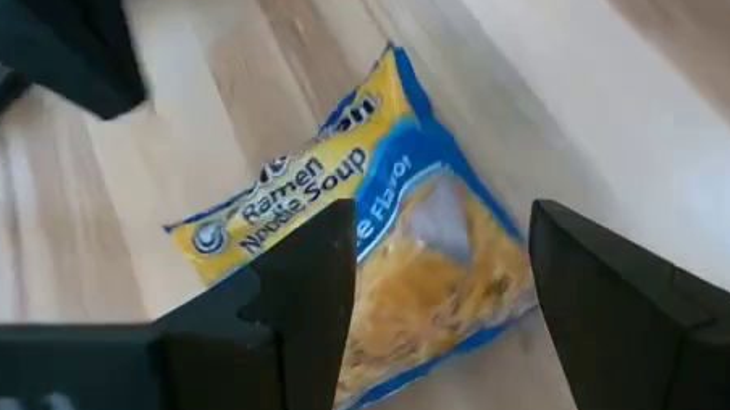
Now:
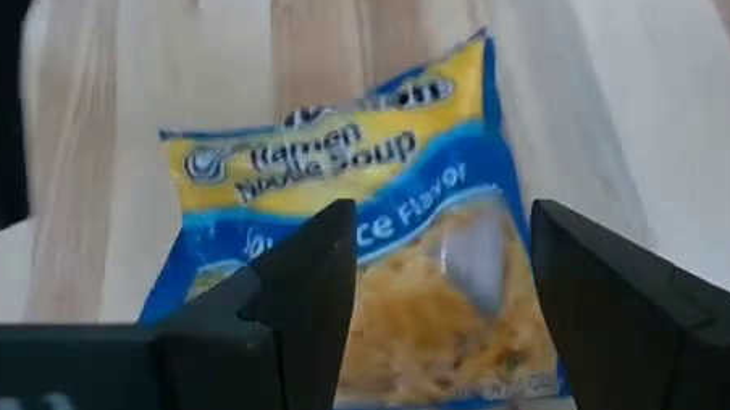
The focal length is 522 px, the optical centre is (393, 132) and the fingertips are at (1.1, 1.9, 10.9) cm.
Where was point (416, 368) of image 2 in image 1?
[428, 323]
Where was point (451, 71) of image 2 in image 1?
[375, 86]
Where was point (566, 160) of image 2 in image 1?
[496, 120]
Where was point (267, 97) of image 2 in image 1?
[241, 164]
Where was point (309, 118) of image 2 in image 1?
[278, 168]
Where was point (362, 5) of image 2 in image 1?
[292, 59]
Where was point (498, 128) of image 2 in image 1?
[432, 117]
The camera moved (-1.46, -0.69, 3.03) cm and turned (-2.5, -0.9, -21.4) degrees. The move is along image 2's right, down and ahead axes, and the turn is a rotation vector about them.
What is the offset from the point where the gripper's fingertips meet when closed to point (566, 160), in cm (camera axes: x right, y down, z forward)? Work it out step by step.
In image 1: (496, 120)
Lens distortion: small
Corrected for the turn = (496, 120) rotated by (2.5, 0.9, 21.4) degrees = (506, 138)
Disparity in x = 506 − 566 = -60 px
Pixels from centre = 506 − 393 = 113 px
Depth = (focal length × move right − pixels from centre × move ahead) / disparity = (522 × (-1.46) − 113 × 3.03) / (-60) = (-762.12 − 342.39) / (-60) = -1104.51 / (-60) = 18.4 cm
Right of the camera = (x − centre x) × depth / focal length = (566 − 393) × 18.4 / 522 = 6.1 cm
Down from the camera = (y − centre y) × depth / focal length = (160 − 132) × 18.4 / 522 = 1.0 cm
From the fingertips = (right, down, depth) − fingertips = (6.1, 1.0, 18.4) − (1.1, 1.9, 10.9) = (5.0, -0.9, 7.5) cm
Between the fingers? no
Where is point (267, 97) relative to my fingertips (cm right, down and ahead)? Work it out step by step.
In image 1: (241, 164)
Lens distortion: small
Corrected for the turn = (241, 164) rotated by (2.5, 0.9, 21.4) degrees = (253, 86)
Disparity in x = 253 − 267 = -14 px
Pixels from centre = 253 − 393 = -140 px
Depth = (focal length × move right − pixels from centre × move ahead) / disparity = (522 × (-1.46) − (-140) × 3.03) / (-14) = (-762.12 − (-424.2)) / (-14) = -337.92 / (-14) = 24.1 cm
Right of the camera = (x − centre x) × depth / focal length = (267 − 393) × 24.1 / 522 = -5.8 cm
Down from the camera = (y − centre y) × depth / focal length = (97 − 132) × 24.1 / 522 = -1.6 cm
From the fingertips = (right, down, depth) − fingertips = (-5.8, -1.6, 24.1) − (1.1, 1.9, 10.9) = (-6.9, -3.5, 13.2) cm
Between the fingers? no
